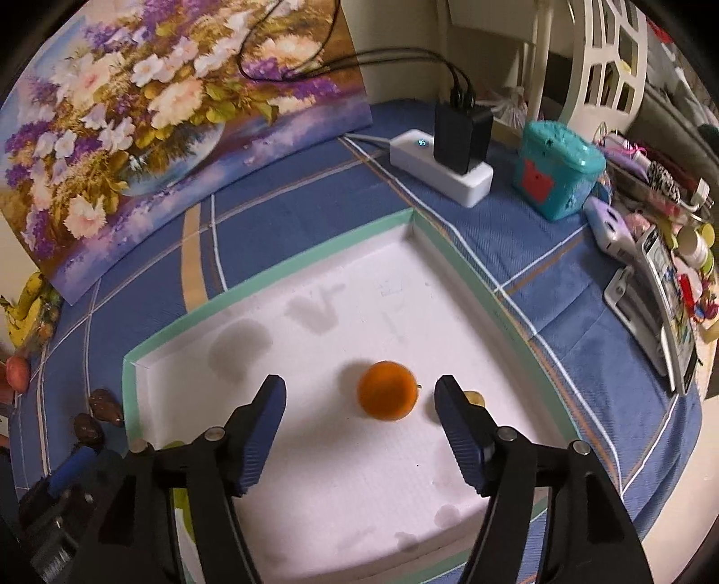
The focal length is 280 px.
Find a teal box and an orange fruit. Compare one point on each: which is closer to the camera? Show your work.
Teal box: pixel (557, 169), depth ≈ 18.0 cm
Orange fruit: pixel (388, 390), depth ≈ 15.0 cm
Comparison: 15.0 < 18.0
Answer: orange fruit
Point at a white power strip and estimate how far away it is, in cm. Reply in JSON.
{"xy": [443, 171], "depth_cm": 23.9}
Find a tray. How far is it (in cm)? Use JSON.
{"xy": [279, 270], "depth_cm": 20.3}
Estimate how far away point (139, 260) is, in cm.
28.3
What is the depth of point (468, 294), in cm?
18.9
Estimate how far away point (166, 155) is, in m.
0.249
